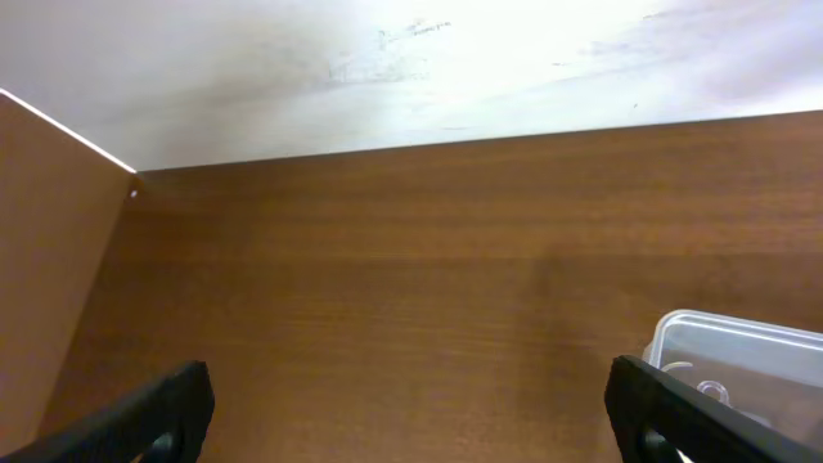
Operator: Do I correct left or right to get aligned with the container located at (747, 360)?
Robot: Right
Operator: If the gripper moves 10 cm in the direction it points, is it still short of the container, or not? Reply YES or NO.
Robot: YES
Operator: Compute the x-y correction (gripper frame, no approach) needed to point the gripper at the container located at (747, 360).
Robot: Right 26.9 cm, down 16.6 cm
